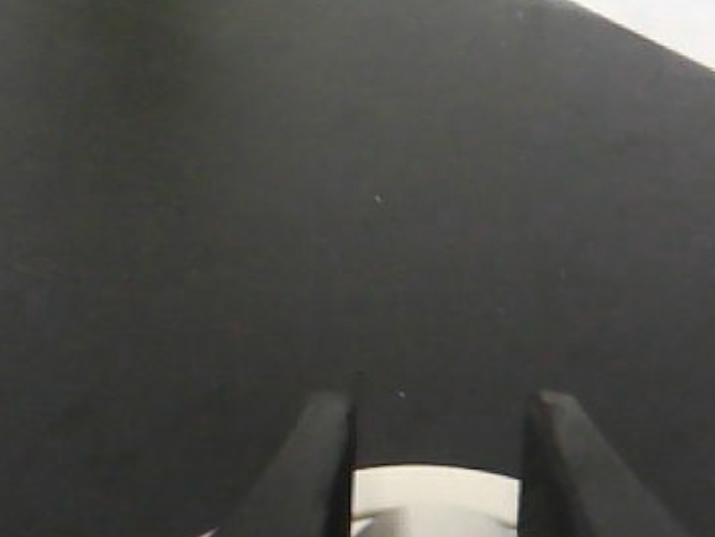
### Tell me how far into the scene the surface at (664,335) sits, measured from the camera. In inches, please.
It's about 17.2in away.

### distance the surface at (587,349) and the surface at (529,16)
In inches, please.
I'd say 18.9in.

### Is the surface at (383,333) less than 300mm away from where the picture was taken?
no

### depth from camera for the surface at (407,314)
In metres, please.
0.439m from the camera.

